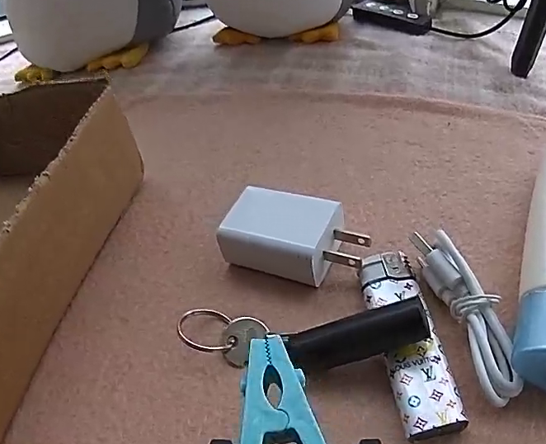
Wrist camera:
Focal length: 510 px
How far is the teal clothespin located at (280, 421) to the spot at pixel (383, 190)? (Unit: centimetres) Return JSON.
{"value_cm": 16.7}

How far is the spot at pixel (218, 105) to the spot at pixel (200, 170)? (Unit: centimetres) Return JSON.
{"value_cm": 7.0}

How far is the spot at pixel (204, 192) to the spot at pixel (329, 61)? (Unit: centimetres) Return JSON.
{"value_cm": 15.8}

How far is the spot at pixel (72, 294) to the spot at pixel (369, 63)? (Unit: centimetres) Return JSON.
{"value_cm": 25.6}

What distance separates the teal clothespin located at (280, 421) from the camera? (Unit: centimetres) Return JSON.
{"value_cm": 11.2}

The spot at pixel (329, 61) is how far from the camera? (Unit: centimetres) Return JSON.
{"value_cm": 36.6}

